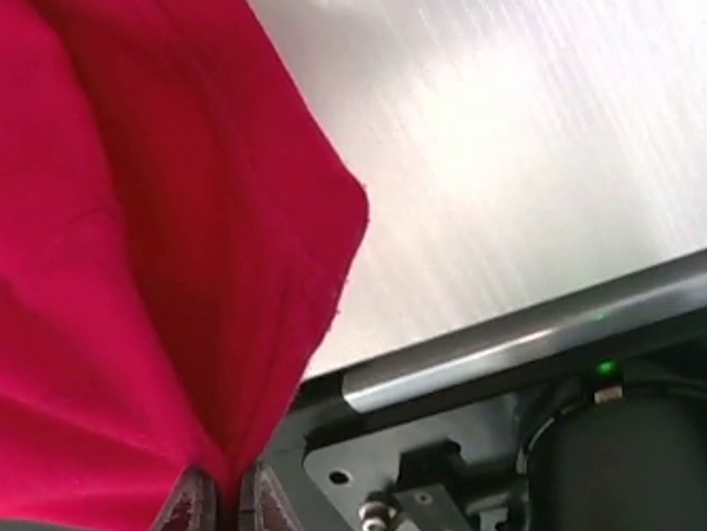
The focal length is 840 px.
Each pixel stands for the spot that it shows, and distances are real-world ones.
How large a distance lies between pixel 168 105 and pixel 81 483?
4.44 inches

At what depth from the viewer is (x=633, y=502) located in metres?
0.19

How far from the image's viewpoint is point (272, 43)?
0.20m

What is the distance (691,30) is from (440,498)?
156 mm

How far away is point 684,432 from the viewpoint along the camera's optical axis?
0.21 metres

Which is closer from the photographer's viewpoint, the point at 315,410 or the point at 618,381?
the point at 618,381

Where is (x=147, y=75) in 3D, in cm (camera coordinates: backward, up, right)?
(-19.5, 4.4, -4.8)

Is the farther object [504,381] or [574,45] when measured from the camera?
[504,381]

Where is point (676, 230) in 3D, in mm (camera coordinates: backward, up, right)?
(-217, 8, 79)

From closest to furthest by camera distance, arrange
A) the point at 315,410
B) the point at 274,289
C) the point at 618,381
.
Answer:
the point at 274,289 → the point at 618,381 → the point at 315,410

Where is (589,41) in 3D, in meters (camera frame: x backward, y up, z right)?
(-0.193, 0.048, 0.050)

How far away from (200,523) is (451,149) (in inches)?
5.12

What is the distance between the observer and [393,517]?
0.28 meters

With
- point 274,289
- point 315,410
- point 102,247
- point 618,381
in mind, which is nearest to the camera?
point 274,289

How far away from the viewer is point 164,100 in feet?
0.64

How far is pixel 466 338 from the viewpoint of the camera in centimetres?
24.5

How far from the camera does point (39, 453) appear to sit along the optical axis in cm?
23.4

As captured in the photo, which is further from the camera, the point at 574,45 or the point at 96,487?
the point at 96,487

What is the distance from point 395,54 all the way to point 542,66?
0.107 feet

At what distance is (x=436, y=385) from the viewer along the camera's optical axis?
0.25 meters

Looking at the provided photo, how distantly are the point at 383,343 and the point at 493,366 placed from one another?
0.107 feet

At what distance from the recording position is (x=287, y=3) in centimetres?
19.6
